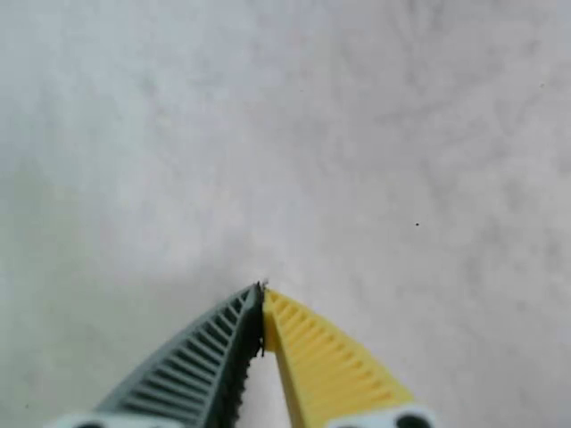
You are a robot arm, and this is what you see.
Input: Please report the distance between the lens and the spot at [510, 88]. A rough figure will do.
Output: 15 cm.
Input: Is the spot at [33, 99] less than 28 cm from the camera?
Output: Yes.
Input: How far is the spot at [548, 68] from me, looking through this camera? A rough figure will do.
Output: 15 cm.
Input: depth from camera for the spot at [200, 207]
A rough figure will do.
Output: 15 cm.
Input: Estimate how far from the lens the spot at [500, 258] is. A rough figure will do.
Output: 14 cm.
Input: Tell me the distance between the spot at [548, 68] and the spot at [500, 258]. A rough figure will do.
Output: 7 cm.
